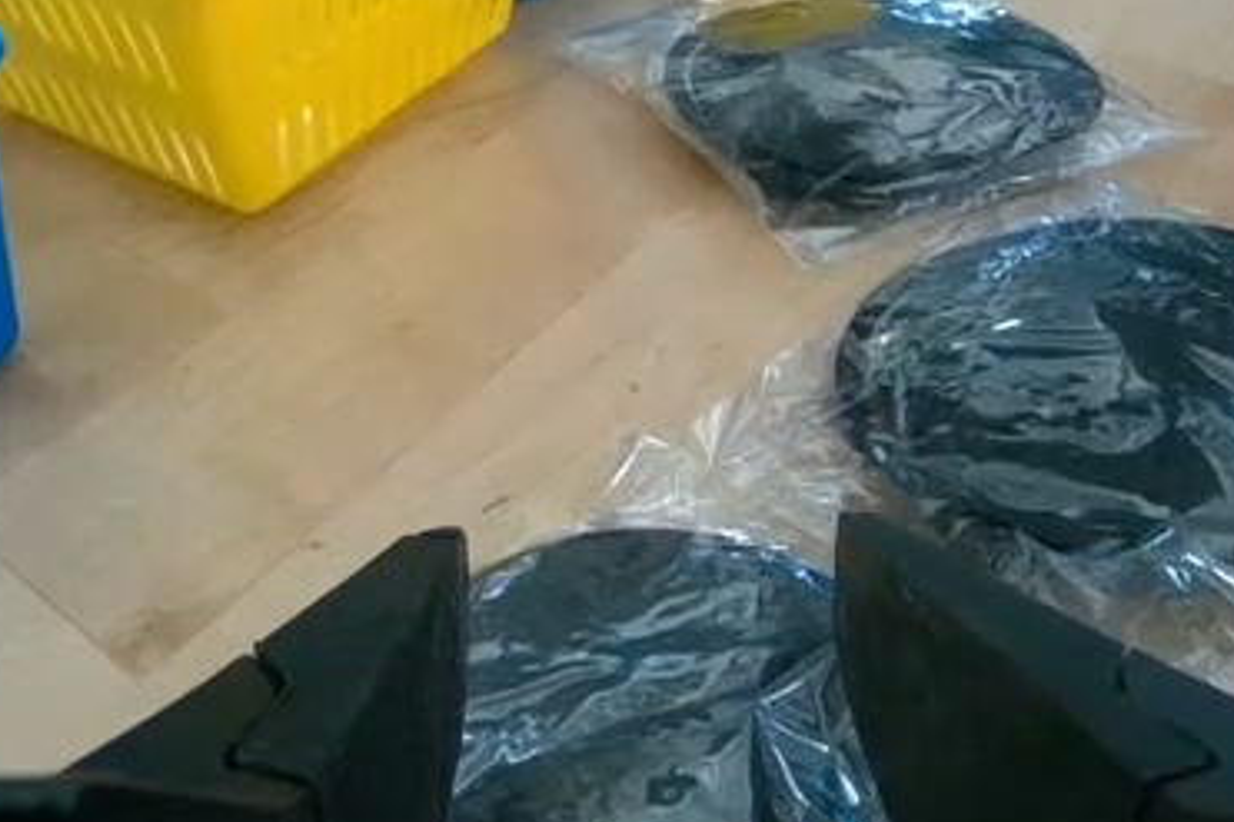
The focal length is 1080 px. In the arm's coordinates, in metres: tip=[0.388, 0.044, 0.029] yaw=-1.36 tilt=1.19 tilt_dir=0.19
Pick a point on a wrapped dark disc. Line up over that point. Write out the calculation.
Wrapped dark disc: pixel (633, 703)
Where the gripper would land: (618, 710)
Error right in the image ≈ 0.002 m
Error up in the image ≈ 0.001 m
Image right, in the arm's axes = (cos(yaw), sin(yaw)) = (cos(-1.36), sin(-1.36)) = (0.209, -0.978)
Image up, in the arm's axes = (-sin(yaw), cos(yaw)) = (0.978, 0.209)
Move = error right · image right + error up · image up = 0.002 · (0.209, -0.978) + 0.001 · (0.978, 0.209) = (0.001, -0.002) m
New position = tip + move = (0.388, 0.044) + (0.001, -0.002) = (0.389, 0.042) m
Distance to move = √(0.001² + (-0.002)²) = 0.002 m
Lined up before the move (within 0.02 m)? 0.002 < 0.02, so yes
